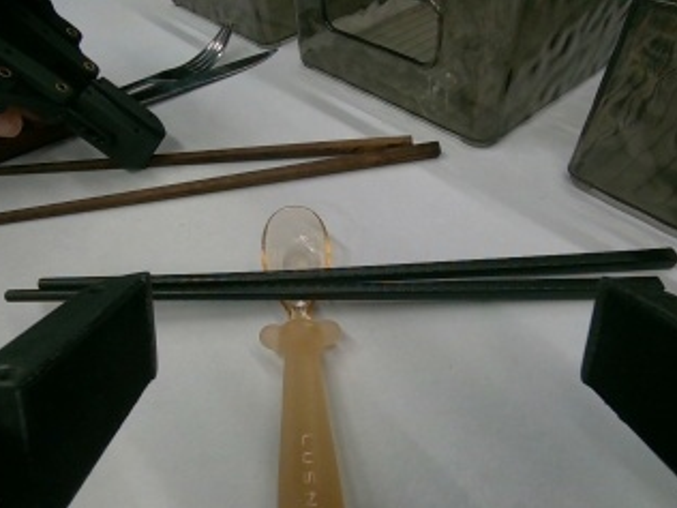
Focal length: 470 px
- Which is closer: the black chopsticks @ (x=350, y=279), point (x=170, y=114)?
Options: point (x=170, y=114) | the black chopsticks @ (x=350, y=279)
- the black chopsticks @ (x=350, y=279)
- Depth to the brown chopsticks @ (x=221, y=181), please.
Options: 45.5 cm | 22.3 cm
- 22.3 cm
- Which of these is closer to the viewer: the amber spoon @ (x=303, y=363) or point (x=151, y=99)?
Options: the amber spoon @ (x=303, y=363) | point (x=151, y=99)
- the amber spoon @ (x=303, y=363)
